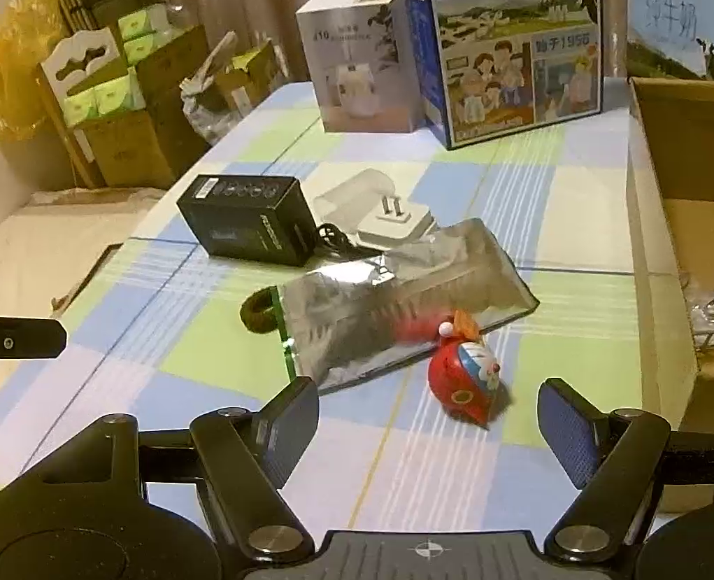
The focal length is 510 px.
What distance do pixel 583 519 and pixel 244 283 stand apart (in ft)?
1.540

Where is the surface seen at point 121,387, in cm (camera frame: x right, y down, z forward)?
(-21.2, 8.8, 42.9)

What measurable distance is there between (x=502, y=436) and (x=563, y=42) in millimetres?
472

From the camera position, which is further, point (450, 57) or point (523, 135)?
point (523, 135)

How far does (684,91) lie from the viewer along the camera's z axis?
14.65 inches

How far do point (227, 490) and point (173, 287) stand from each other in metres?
0.487

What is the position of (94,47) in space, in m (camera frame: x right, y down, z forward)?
(-0.899, -0.772, 1.444)

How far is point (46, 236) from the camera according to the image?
1.344 meters

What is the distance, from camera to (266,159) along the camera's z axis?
696mm

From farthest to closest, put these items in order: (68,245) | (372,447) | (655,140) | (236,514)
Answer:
(68,245) > (655,140) > (372,447) > (236,514)

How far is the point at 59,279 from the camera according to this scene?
3.785 feet

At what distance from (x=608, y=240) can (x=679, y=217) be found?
0.081 metres

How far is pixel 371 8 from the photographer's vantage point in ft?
1.836

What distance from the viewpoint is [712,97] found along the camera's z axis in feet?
1.190

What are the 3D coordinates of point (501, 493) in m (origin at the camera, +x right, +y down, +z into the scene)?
(0.083, 0.123, 0.289)

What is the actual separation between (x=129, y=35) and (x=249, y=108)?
0.580m

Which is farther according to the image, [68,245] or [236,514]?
[68,245]

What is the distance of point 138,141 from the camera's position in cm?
128.9

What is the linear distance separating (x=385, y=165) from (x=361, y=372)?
1.045 ft

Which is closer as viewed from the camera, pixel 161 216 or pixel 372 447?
pixel 372 447

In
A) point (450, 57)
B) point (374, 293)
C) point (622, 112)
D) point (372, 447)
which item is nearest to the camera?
point (372, 447)

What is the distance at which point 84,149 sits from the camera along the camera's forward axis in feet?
4.595

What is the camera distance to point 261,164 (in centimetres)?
69.0
